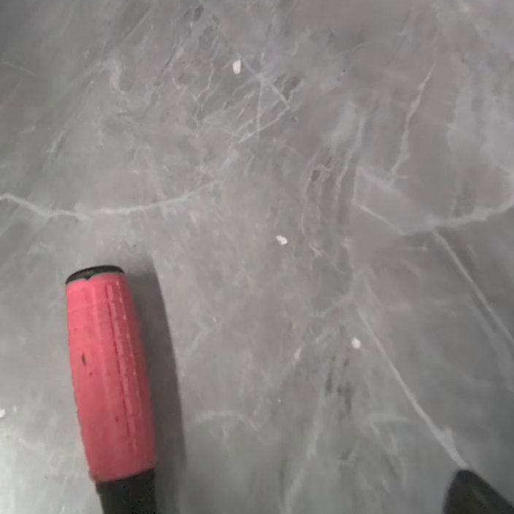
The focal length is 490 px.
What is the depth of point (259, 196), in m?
0.173
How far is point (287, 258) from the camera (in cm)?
16.5
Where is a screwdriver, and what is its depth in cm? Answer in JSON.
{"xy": [113, 405], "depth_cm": 13.3}
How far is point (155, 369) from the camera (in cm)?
15.4
